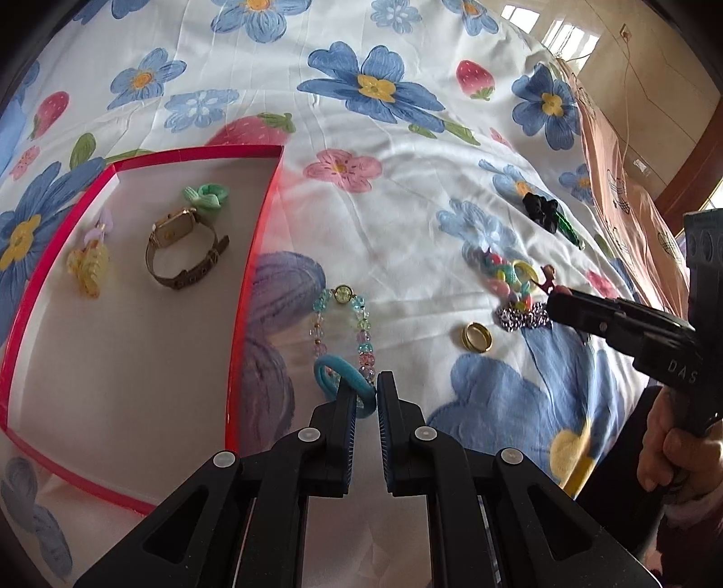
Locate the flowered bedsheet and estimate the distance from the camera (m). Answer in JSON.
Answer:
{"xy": [407, 217], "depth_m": 0.243}

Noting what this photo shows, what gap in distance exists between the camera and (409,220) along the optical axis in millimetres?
241

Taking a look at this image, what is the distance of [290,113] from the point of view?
295 mm

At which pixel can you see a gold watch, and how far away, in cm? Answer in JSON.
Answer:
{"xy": [181, 249], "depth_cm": 17.0}

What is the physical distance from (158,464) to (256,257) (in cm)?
13.9

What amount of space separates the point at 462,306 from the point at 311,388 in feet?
0.41

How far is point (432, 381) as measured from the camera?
0.16 meters

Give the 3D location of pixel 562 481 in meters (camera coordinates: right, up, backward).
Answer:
(0.142, -0.123, -0.134)

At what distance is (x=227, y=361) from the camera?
0.454ft

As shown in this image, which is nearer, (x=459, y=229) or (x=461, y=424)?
(x=461, y=424)

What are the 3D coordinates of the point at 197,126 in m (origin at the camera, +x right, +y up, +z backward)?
(-0.227, 0.246, -0.262)

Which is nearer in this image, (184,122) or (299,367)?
(299,367)

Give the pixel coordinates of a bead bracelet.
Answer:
(346,326)

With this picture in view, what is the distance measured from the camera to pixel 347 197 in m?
0.24

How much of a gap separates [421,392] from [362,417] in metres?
0.04

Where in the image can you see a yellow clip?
[91, 267]

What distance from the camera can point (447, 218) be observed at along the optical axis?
260 millimetres

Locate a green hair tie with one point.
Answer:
[206,195]

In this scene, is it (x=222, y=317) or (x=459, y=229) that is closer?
(x=222, y=317)

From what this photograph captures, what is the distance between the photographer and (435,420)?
0.14 meters

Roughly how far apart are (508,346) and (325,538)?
0.563 feet

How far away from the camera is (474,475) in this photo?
0.215 ft

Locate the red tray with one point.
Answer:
[249,253]
